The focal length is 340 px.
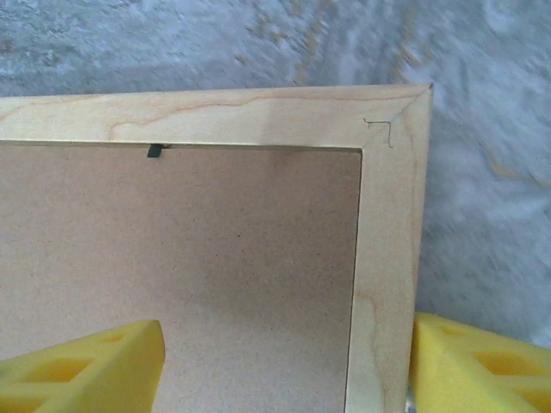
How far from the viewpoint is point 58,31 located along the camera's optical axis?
0.420ft

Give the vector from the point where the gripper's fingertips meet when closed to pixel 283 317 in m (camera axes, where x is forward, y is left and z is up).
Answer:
(0.008, -0.001, 0.002)

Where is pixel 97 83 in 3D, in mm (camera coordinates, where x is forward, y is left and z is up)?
(125, 67, 46)

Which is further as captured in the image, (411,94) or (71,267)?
(71,267)

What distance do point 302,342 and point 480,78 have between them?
0.290 feet

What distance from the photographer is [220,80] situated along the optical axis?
4.32 inches

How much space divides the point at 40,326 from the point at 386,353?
12.9cm

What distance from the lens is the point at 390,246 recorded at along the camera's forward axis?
8.1cm

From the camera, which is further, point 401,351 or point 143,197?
point 143,197

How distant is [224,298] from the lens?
0.349 ft

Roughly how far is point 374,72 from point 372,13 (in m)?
0.017

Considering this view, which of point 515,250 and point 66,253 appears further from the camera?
point 66,253

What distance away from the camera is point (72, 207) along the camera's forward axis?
122mm

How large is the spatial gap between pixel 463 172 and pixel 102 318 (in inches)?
5.03

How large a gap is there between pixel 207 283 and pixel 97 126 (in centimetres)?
6.1

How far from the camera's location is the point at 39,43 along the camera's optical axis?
13.1cm

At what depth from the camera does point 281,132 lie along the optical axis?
8.8 cm

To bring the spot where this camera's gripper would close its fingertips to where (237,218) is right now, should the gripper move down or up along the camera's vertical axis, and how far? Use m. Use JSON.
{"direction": "up", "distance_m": 0.032}

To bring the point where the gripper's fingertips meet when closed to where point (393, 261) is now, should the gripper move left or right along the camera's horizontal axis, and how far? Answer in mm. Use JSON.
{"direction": "right", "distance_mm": 27}

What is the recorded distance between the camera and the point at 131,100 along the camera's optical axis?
101mm

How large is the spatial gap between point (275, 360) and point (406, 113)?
0.079 meters

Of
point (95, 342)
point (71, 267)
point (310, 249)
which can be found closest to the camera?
point (95, 342)

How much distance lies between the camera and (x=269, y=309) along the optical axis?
0.102 meters

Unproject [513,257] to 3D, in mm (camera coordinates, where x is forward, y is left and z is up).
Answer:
(89, -63, -14)

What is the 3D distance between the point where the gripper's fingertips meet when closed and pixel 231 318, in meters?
0.020

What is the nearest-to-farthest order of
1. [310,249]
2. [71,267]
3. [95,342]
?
[95,342] < [310,249] < [71,267]

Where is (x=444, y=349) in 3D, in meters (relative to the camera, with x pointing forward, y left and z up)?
(0.071, -0.036, -0.030)
